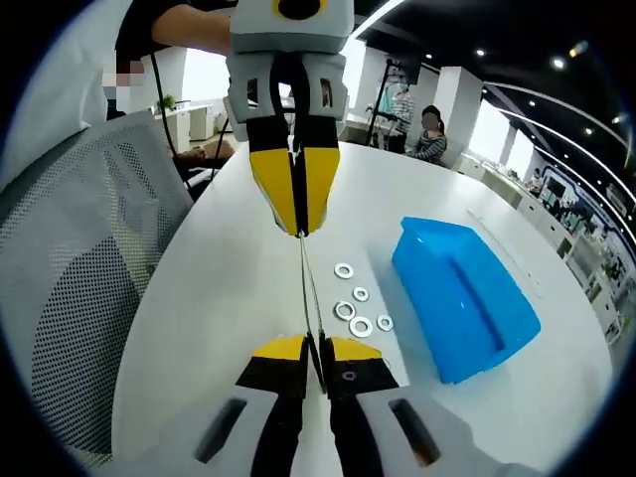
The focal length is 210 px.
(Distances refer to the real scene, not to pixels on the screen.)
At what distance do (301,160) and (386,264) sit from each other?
0.158m

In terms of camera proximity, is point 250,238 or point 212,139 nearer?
point 250,238

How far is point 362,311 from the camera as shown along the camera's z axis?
16.9cm

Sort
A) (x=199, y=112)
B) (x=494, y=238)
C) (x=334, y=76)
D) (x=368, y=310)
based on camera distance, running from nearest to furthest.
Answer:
(x=334, y=76)
(x=368, y=310)
(x=494, y=238)
(x=199, y=112)

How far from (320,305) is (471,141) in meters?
5.474

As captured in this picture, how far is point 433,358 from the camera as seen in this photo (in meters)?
0.136

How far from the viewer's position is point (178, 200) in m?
0.233

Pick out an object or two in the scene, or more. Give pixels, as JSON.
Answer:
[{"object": "tweezers", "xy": [307, 289]}, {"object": "blue container", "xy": [461, 298]}]

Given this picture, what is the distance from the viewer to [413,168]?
0.626 meters

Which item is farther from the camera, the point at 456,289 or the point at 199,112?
the point at 199,112

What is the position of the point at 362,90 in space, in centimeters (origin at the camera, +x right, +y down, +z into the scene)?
(88.3, -310.8, 341.8)

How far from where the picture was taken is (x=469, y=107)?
268.6cm

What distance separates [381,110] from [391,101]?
0.452 feet

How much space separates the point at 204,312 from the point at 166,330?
0.119 ft

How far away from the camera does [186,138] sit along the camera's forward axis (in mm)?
2591

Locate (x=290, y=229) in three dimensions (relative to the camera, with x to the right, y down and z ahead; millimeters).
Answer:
(-14, -7, 106)

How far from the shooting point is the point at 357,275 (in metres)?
0.202

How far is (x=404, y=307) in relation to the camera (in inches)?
6.99
